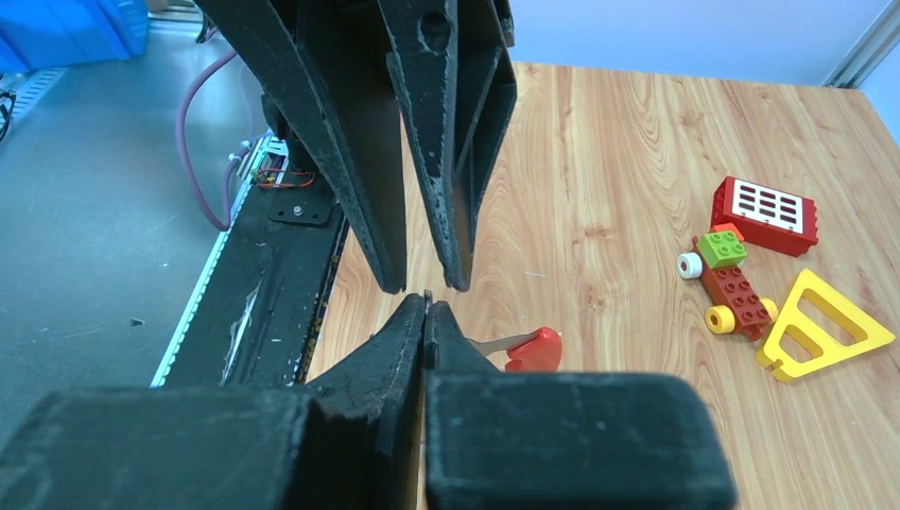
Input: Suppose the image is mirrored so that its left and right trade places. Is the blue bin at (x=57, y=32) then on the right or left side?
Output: Right
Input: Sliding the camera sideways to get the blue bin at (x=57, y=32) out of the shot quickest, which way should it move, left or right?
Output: Right
